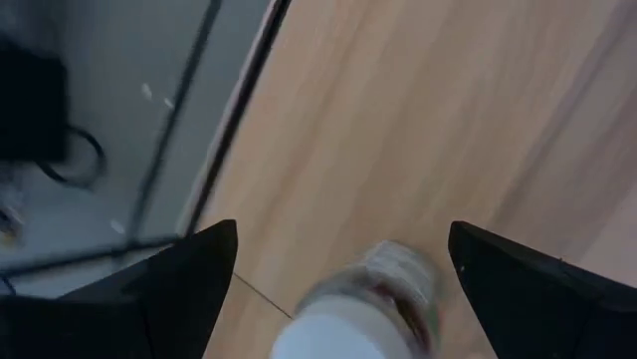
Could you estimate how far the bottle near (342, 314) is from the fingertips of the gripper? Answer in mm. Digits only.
30
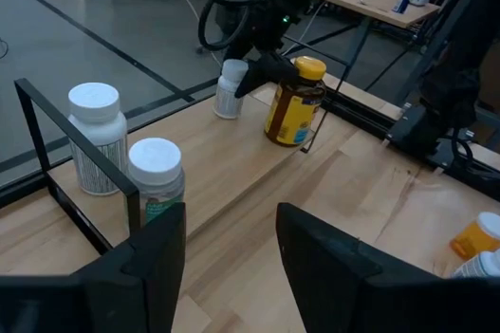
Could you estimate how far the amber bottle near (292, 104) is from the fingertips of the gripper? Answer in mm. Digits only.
387
